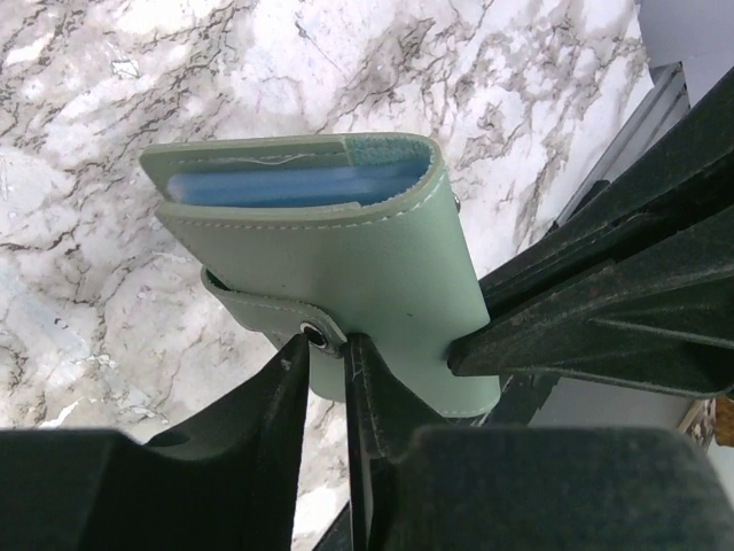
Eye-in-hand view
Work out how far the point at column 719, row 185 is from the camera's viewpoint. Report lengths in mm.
About 117 mm
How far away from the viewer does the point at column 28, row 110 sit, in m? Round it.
About 0.20 m
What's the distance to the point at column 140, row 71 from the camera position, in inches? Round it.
About 9 in
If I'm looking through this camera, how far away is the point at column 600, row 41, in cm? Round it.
About 49 cm
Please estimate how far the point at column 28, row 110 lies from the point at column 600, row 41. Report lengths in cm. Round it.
About 49 cm
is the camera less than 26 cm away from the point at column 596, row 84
No
